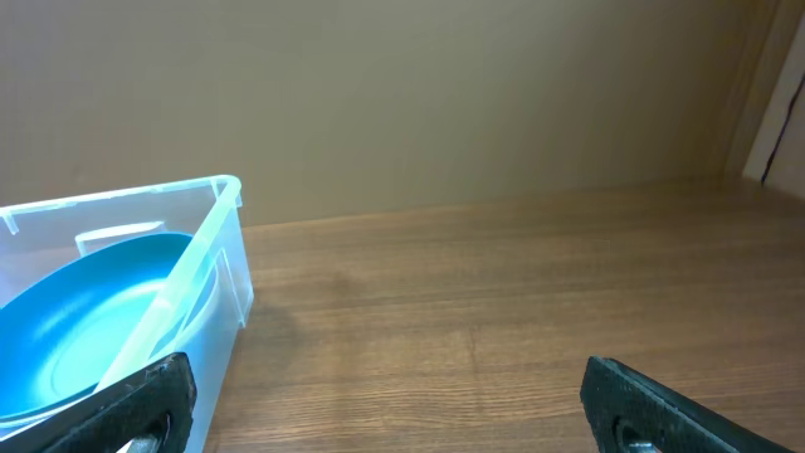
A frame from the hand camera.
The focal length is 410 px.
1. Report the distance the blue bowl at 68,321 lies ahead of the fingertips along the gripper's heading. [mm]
Approx. 239mm
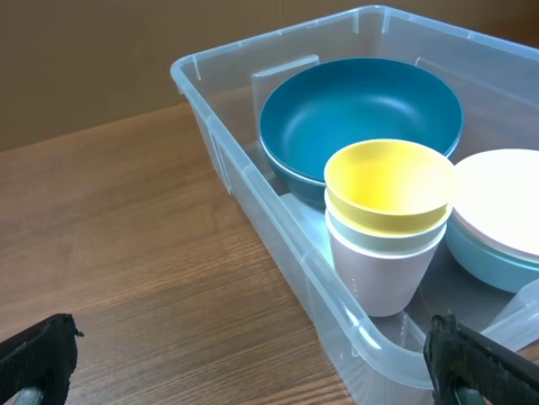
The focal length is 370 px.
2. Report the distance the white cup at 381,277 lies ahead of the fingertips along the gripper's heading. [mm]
Approx. 116mm
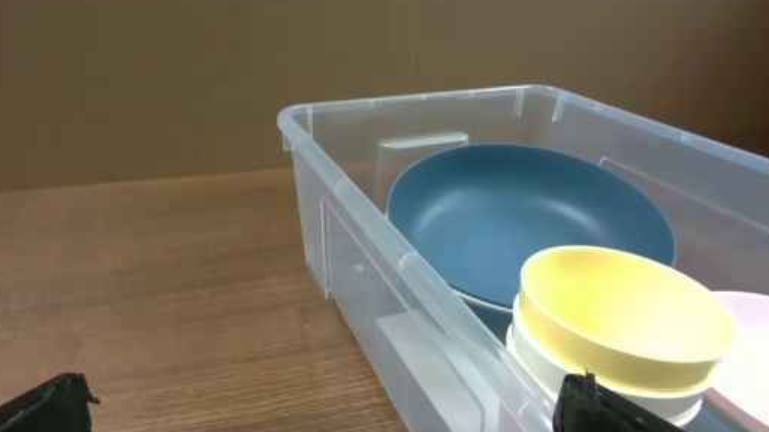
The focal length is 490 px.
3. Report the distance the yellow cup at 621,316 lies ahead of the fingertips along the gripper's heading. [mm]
Approx. 106mm
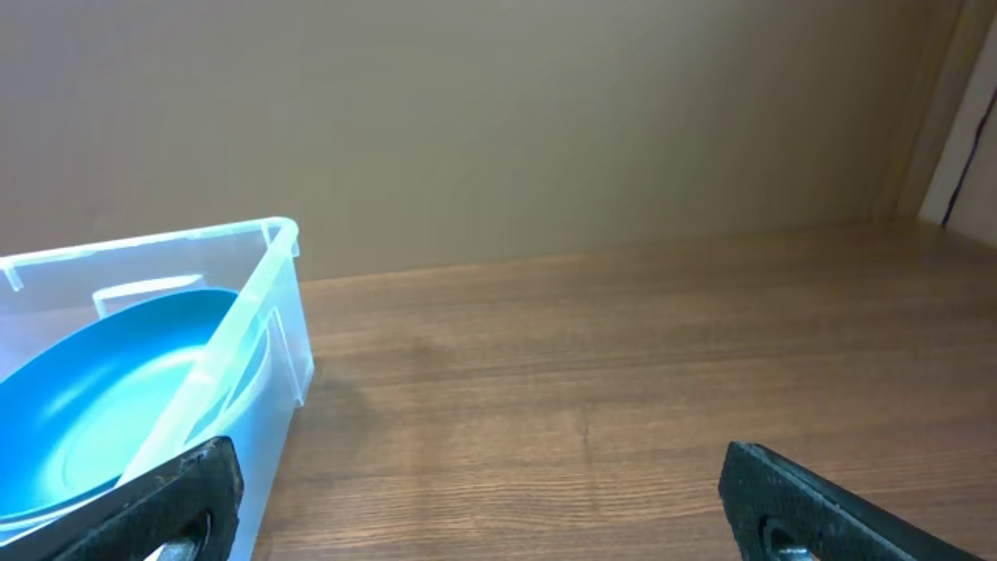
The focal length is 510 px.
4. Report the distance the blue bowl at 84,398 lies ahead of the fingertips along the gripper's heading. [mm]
Approx. 240mm
